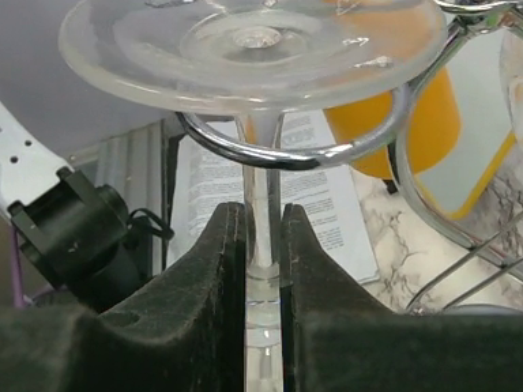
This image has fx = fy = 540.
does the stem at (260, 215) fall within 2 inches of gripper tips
Yes
